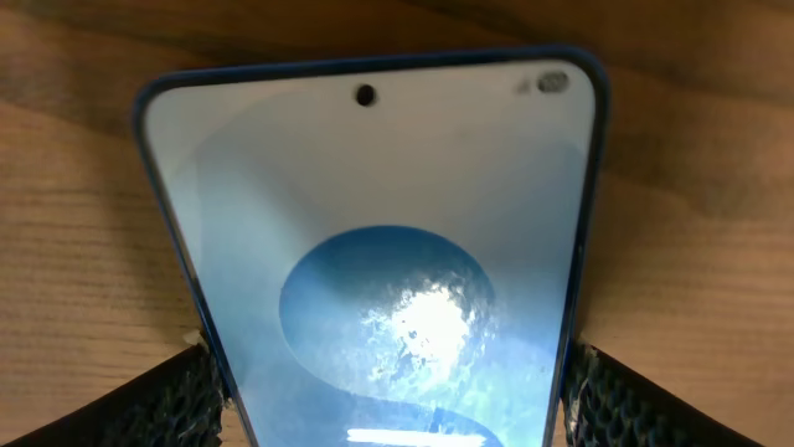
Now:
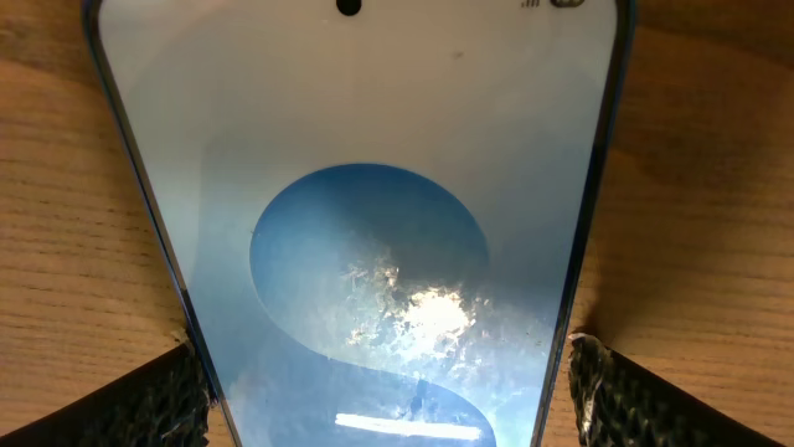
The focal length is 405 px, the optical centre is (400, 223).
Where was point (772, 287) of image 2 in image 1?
out of view
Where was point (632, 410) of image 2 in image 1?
on the gripper
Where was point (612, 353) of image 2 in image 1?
on the gripper
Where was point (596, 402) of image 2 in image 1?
on the gripper
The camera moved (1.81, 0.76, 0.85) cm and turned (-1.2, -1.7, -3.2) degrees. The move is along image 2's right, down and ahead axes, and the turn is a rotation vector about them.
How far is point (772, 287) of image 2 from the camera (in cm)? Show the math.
Match in image 1: out of view, so can't triangulate
Estimated depth ≈ 8.2 cm
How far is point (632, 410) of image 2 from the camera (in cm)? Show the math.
Match in image 1: it moves with the camera, so can't triangulate
Estimated depth ≈ 7.5 cm
